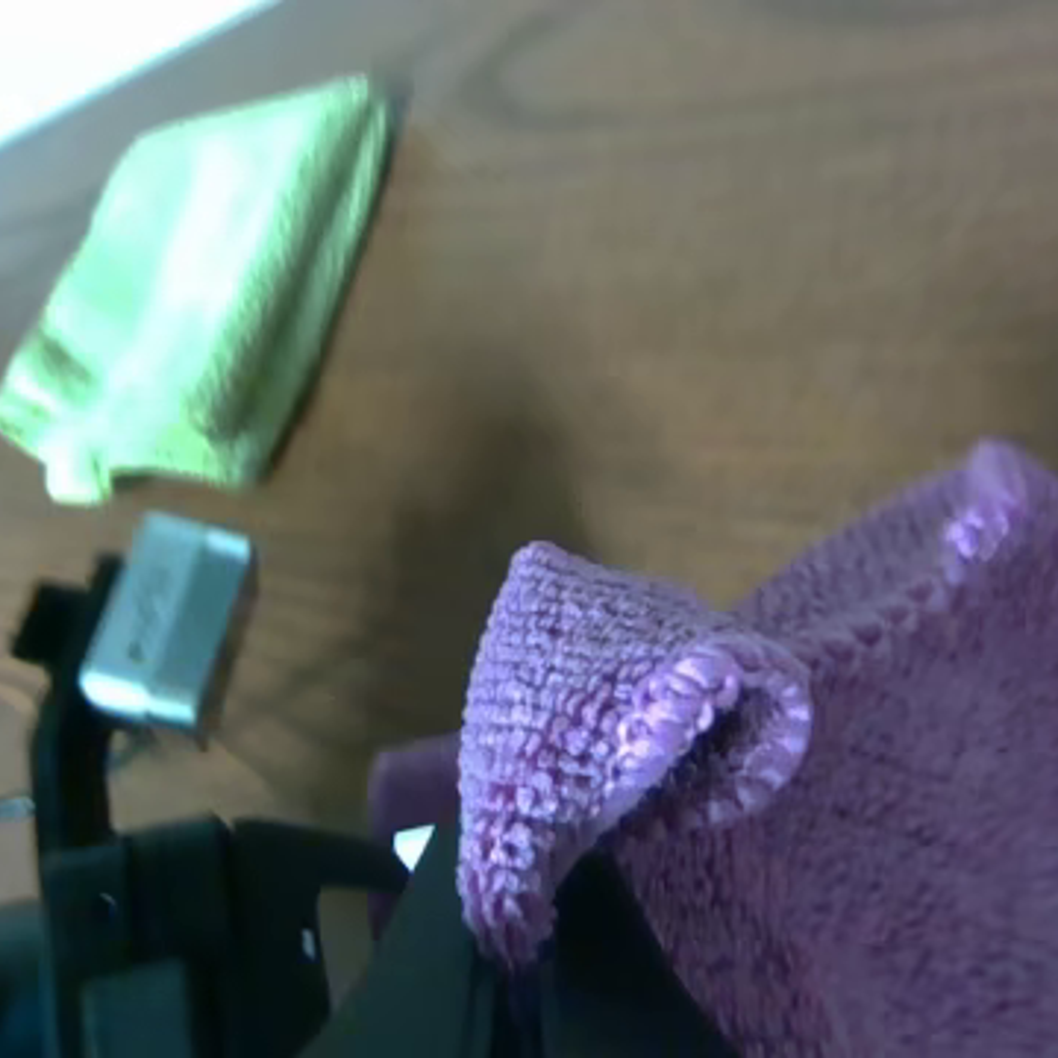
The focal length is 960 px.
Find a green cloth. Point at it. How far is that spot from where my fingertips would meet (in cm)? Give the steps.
Where the fingertips would meet: pixel (498, 875), depth ≈ 9.5 cm
Green cloth: pixel (160, 371), depth ≈ 33.6 cm
Forward = object depth − fingertip depth = 33.6 − 9.5 = 24.1 cm
Right of the fingertips ≈ -12.0 cm
Down from the fingertips ≈ -8.9 cm
Total distance = √(forward² + right² + down²) = √(24.1² + (-12.0)² + (-8.9)²) = 28.4 cm
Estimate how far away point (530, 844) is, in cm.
7.6
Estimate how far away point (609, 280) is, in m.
0.269
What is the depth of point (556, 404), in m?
0.268
